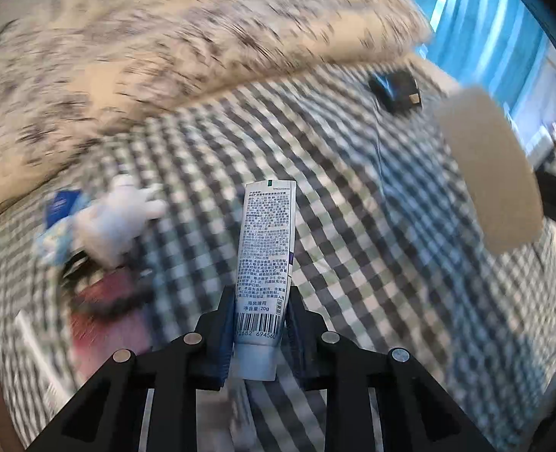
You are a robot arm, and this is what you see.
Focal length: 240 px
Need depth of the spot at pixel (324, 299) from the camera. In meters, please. 0.146 m
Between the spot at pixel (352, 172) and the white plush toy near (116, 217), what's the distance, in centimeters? 18.2 cm
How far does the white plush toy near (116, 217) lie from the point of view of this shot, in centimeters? 13.6 cm
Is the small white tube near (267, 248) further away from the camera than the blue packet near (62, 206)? No
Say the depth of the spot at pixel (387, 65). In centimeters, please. 30.6 cm
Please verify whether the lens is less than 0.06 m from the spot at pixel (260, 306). No
